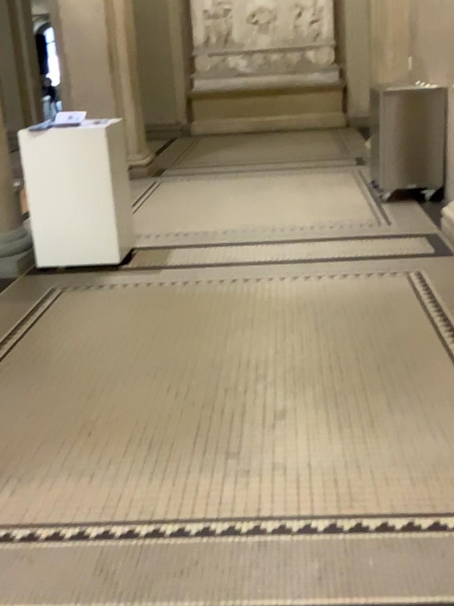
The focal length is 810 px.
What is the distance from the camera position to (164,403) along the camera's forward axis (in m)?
3.53

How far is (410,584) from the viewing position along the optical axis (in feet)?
7.42

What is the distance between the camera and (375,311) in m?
4.47

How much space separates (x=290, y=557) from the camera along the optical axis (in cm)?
242

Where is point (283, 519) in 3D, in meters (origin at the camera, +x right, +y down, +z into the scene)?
(0.18, 0.69, 2.62)

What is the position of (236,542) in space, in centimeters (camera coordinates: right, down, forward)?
(3, 73, 252)

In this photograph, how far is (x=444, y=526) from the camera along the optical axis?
2516mm

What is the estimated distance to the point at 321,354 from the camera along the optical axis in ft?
13.0

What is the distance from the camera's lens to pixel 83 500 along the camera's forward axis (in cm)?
282

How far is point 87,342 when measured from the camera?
14.2ft

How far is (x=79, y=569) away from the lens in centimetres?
245

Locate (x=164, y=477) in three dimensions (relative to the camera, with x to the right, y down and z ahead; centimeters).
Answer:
(-22, 62, 294)
